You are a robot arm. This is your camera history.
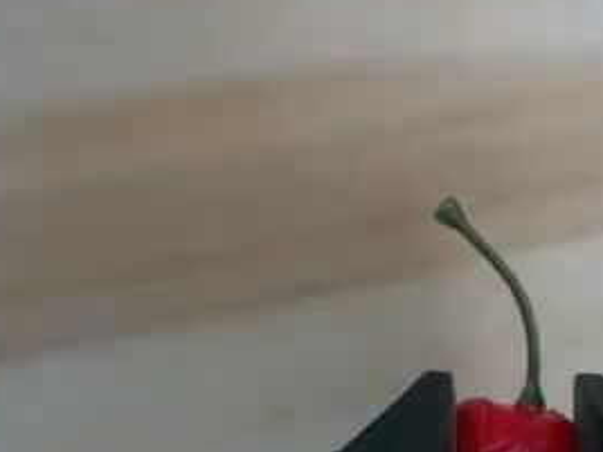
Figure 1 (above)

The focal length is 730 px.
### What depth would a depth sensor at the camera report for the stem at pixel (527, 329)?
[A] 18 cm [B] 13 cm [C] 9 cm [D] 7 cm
[B]

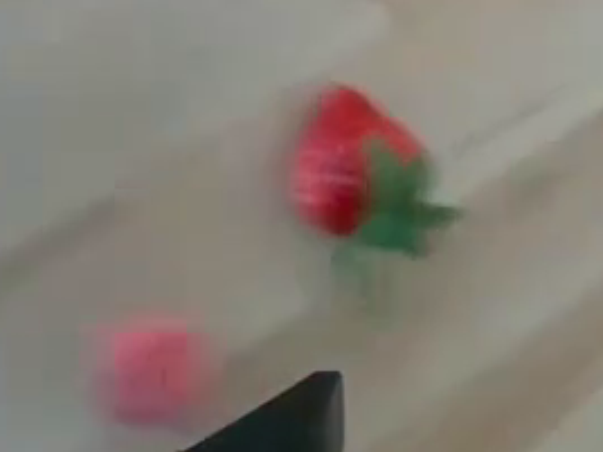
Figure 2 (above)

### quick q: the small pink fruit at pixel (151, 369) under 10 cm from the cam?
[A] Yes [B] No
[B]

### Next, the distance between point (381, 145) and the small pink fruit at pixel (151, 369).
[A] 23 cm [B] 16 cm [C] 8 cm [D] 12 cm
[C]

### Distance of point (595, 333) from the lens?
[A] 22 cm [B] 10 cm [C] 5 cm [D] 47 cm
[A]

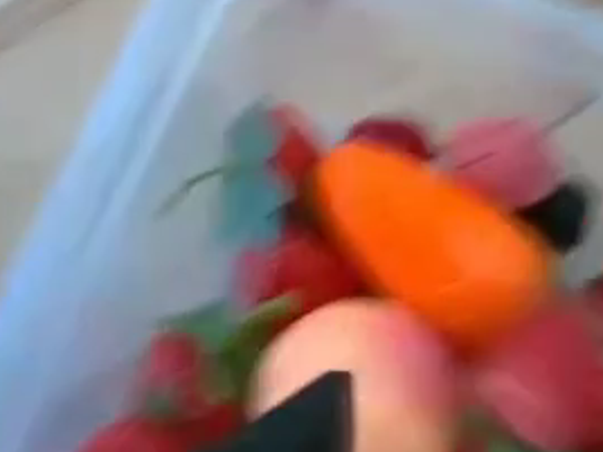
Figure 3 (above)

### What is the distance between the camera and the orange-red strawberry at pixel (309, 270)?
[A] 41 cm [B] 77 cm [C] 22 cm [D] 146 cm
[C]

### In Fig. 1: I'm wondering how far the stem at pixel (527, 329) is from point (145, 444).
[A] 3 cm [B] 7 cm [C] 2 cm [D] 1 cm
[B]

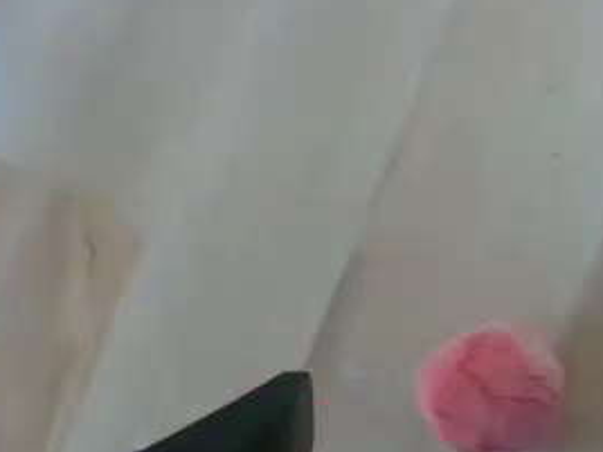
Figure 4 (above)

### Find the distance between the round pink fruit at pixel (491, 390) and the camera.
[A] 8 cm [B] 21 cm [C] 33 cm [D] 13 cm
[D]

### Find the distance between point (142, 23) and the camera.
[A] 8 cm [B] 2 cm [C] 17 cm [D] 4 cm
[C]

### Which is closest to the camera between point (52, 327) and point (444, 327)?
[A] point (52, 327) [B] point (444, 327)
[B]

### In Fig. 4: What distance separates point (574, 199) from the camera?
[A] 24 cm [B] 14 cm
[B]

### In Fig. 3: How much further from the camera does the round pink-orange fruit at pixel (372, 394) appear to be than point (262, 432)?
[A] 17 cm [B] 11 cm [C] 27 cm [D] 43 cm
[B]

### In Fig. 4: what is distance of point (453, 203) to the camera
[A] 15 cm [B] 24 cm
[A]

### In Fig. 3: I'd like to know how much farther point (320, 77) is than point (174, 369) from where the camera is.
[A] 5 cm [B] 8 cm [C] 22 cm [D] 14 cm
[A]

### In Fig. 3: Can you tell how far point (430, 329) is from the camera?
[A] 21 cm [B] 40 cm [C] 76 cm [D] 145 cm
[A]

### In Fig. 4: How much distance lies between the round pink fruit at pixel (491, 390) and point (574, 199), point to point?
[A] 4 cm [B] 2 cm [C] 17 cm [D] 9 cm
[A]

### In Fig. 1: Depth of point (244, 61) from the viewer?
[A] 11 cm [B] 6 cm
[A]

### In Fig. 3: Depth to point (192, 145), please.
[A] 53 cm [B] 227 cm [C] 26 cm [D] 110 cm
[C]

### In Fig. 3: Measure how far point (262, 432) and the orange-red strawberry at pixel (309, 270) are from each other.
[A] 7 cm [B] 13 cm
[B]

